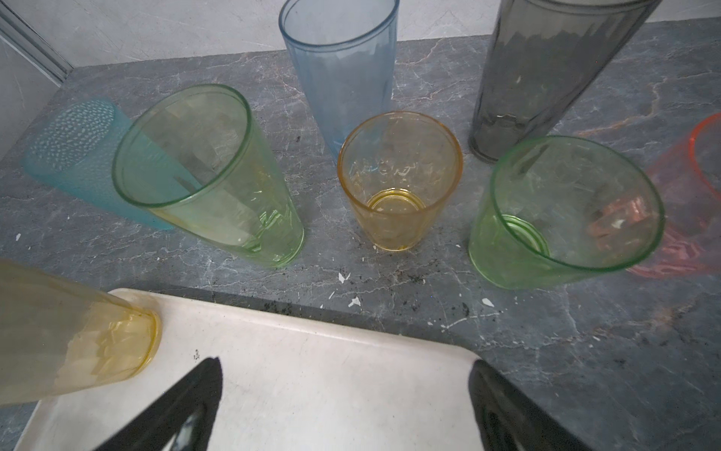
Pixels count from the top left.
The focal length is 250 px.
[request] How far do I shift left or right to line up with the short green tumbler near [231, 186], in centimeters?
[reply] Left by 6.2 cm.
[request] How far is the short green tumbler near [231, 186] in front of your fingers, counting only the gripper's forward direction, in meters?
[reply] Around 0.065 m.
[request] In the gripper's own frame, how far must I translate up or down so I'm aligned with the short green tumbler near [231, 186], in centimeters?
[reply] Up by 4.6 cm.
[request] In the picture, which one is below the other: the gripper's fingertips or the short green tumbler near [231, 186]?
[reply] The gripper's fingertips.
